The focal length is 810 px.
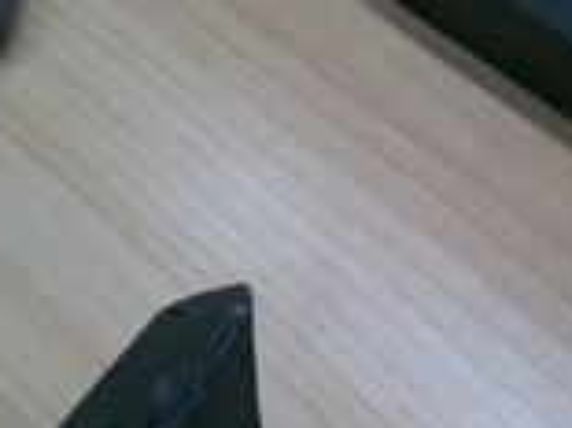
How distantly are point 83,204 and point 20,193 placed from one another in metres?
0.019

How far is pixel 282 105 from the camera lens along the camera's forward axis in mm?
242

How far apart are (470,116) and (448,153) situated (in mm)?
14

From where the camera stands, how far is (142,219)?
229 millimetres

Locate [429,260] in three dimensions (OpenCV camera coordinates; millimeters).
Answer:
(38, 12, 208)

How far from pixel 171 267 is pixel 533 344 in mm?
96

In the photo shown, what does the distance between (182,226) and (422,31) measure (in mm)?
94

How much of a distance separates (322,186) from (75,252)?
0.068 metres

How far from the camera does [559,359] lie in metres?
0.188

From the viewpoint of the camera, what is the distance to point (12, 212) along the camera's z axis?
0.237 metres

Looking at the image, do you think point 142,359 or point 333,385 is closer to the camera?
point 142,359

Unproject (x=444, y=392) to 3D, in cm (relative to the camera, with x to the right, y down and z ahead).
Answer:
(3.8, 4.3, 18.9)

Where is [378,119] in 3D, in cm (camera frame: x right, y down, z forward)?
(2.7, -2.7, 23.4)

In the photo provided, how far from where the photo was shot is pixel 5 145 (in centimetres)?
24.9

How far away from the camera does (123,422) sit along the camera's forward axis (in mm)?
70

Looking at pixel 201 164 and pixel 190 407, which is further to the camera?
pixel 201 164

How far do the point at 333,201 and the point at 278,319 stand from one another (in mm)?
37

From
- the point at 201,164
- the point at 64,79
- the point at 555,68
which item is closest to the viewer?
the point at 555,68

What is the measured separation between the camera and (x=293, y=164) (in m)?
0.231

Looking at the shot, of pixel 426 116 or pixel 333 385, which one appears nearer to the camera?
pixel 333 385

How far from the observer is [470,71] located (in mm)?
238

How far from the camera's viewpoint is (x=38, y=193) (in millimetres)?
239

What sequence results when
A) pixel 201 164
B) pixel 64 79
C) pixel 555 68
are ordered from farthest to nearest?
pixel 64 79 > pixel 201 164 > pixel 555 68
